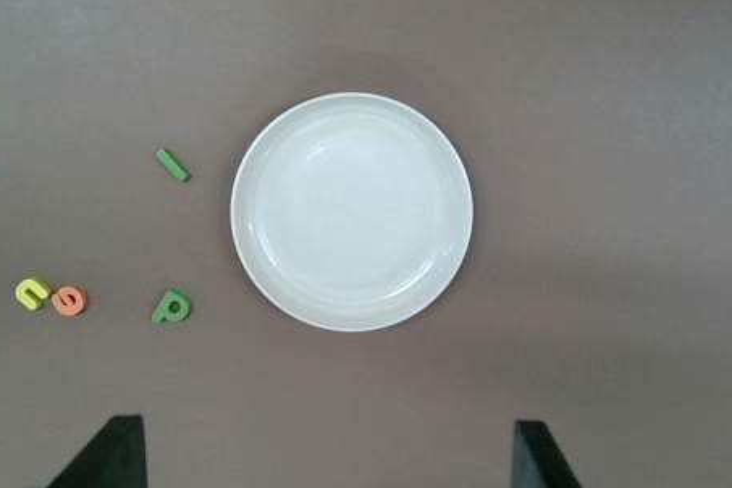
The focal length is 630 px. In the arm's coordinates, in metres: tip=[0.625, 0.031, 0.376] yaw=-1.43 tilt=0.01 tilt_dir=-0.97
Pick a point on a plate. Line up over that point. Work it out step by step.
Plate: at (351, 194)
Where the gripper would land: (354, 227)
Error right in the image ≈ -0.002 m
Error up in the image ≈ 0.028 m
Image right, in the arm's axes = (cos(yaw), sin(yaw)) = (cos(-1.43), sin(-1.43)) = (0.140, -0.990)
Image up, in the arm's axes = (-sin(yaw), cos(yaw)) = (0.990, 0.140)
Move = error right · image right + error up · image up = -0.002 · (0.140, -0.990) + 0.028 · (0.990, 0.140) = (0.027, 0.006) m
Target = tip + move = (0.625, 0.031) + (0.027, 0.006) = (0.652, 0.037) m
Distance to move = √(0.027² + 0.006²) = 0.028 m
Lined up before moving (within 0.02 m)? 0.028 ≥ 0.02, so no
